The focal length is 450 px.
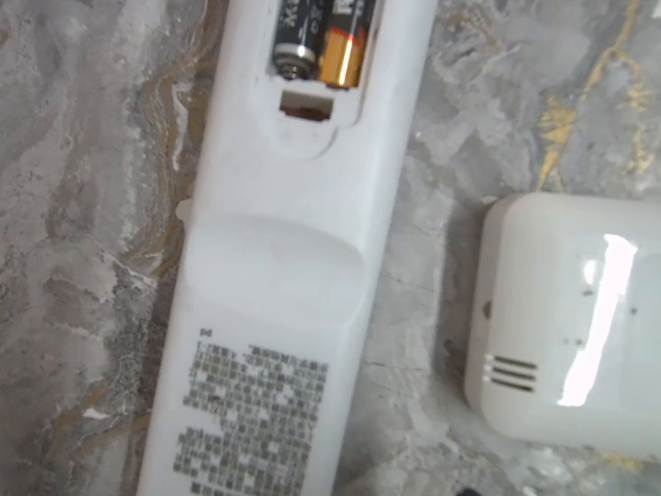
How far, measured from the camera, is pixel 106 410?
4.89 inches

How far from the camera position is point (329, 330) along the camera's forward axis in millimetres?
106

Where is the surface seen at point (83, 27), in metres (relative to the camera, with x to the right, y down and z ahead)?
(-0.072, -0.060, 0.124)

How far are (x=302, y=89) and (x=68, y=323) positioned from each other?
0.092 meters

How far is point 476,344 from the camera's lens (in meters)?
0.117

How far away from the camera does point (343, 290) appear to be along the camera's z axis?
0.106m

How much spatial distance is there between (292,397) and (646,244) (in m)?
0.082

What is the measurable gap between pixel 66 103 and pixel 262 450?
0.107 metres

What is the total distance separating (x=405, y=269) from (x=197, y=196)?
0.189 feet

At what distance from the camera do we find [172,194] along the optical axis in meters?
0.124

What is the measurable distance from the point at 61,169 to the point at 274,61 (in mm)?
71

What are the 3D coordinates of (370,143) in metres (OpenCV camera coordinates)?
(0.008, -0.022, 0.105)

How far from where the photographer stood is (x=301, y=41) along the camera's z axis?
0.105m

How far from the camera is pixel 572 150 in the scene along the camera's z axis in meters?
0.124

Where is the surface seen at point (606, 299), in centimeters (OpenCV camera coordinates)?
(5.8, 1.1, 10.6)

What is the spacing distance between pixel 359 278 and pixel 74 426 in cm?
9.5

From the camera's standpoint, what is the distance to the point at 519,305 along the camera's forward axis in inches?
4.27

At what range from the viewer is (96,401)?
0.124 meters
